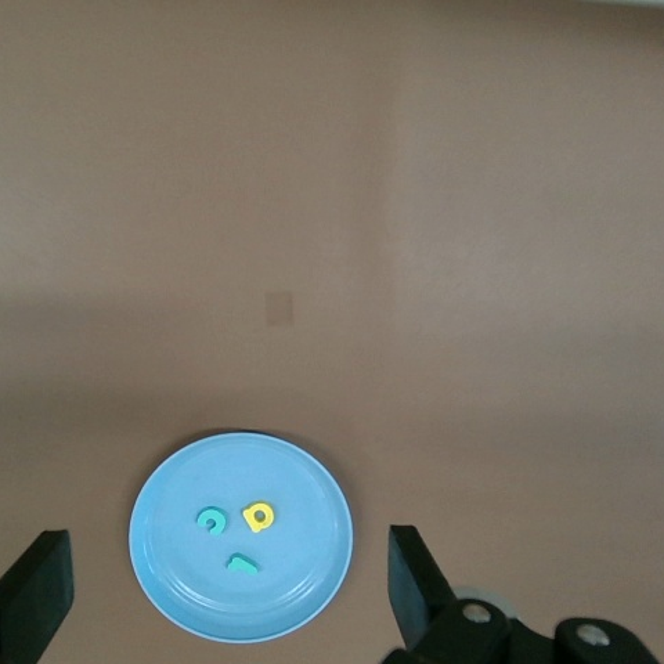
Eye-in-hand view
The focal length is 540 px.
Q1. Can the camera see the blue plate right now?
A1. yes

